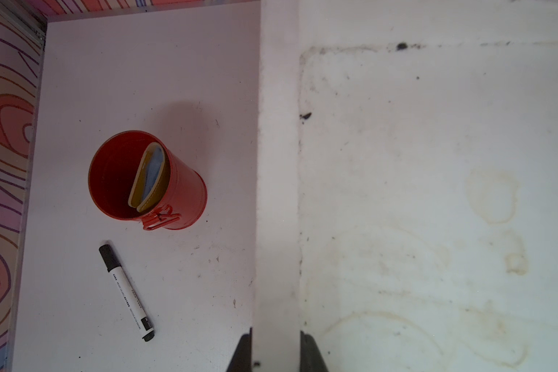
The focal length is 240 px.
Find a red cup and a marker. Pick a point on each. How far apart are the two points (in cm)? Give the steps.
Red cup: pixel (179, 209), depth: about 29.7 cm
Marker: pixel (113, 266), depth: about 35.7 cm
Gap in the image plane: about 14.3 cm
Depth gap = 35.7 - 29.7 = 6.0 cm
Straight-line distance = sqrt(gap in the image plane^2 + depth gap^2) = sqrt(14.3^2 + 6.0^2) = 15.5 cm
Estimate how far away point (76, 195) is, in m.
0.388
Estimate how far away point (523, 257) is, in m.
0.116
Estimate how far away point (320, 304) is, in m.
0.122
